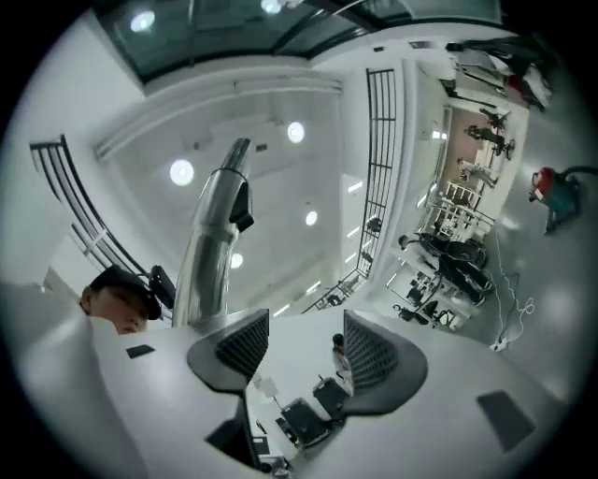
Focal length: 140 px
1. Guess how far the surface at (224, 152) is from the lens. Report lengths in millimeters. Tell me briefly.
The surface at (224, 152) has a depth from the camera of 3192 millimeters.
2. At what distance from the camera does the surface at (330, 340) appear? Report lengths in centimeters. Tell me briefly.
From the viewpoint of this photo, the surface at (330, 340) is 364.1 centimeters away.
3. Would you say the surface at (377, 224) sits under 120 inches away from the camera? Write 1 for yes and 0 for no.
0
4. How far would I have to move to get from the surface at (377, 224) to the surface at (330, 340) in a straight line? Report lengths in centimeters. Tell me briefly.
Going straight from the surface at (377, 224) to the surface at (330, 340) covers 430.9 centimeters.
